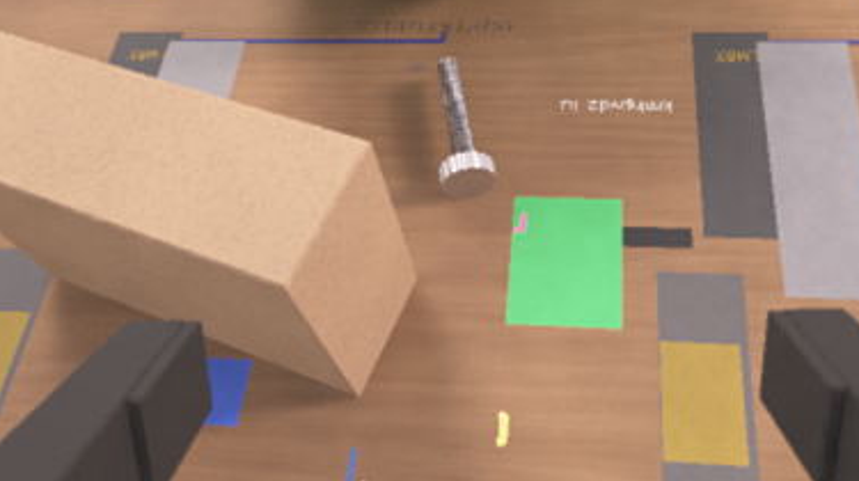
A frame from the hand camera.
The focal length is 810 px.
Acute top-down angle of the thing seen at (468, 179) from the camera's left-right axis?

~83 deg

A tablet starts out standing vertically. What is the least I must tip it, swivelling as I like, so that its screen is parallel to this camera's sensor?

~60 deg

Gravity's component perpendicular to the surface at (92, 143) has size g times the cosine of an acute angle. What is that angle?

~0 deg

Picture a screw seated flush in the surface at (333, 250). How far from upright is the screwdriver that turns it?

~90 deg

